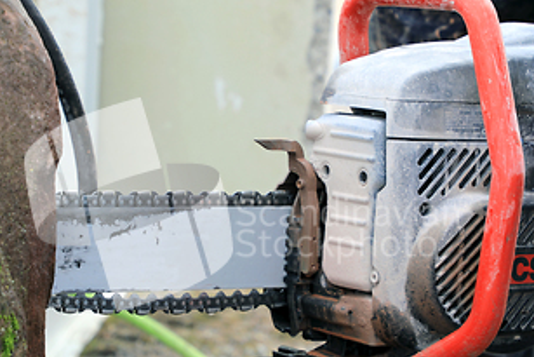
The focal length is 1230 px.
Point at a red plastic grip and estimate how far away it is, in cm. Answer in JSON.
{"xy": [500, 161], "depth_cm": 90.9}
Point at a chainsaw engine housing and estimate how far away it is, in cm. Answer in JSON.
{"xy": [446, 188], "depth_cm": 95.4}
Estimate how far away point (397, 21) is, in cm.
134.9
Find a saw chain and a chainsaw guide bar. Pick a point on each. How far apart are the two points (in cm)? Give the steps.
Saw chain: pixel (190, 296), depth ≈ 99.8 cm
Chainsaw guide bar: pixel (160, 249), depth ≈ 98.6 cm
Offset in the image plane ≈ 4.5 cm
Depth offset = 99.8 - 98.6 = 1.2 cm
Total distance = √(offset in the image plane² + depth offset²) = √(4.5² + 1.2²) = 4.7 cm
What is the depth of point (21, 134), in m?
0.871
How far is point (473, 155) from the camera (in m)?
0.966
